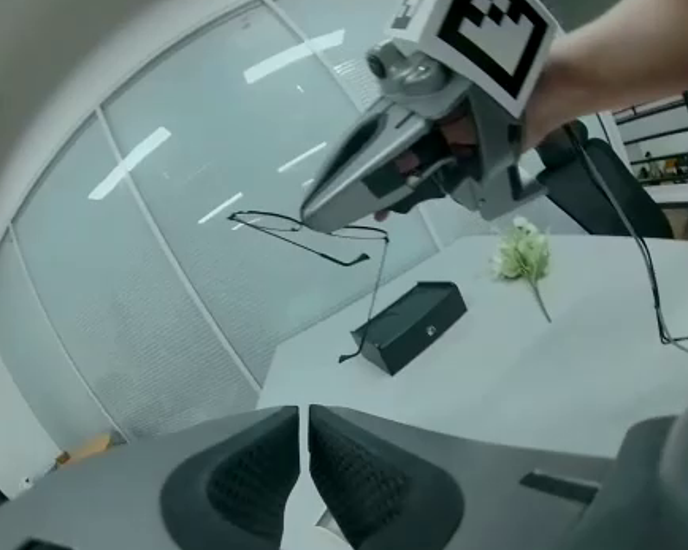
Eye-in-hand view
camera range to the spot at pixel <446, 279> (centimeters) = 79.8
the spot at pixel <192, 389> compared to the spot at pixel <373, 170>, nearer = spot at pixel <373, 170>
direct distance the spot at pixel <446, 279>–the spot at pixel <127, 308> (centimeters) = 149.6
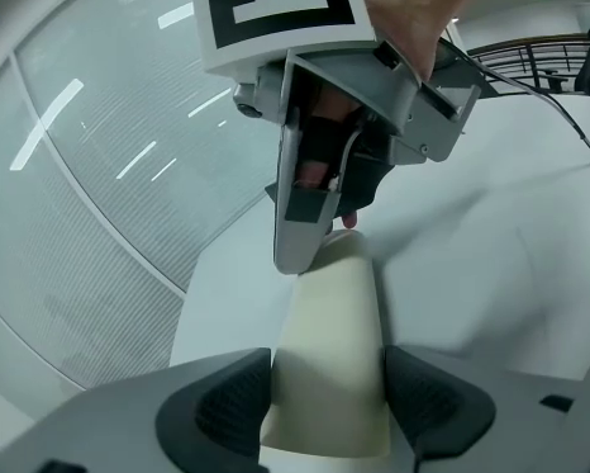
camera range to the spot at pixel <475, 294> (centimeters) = 9.2
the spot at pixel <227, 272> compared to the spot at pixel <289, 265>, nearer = spot at pixel <289, 265>
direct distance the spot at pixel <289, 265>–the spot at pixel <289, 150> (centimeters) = 7.9
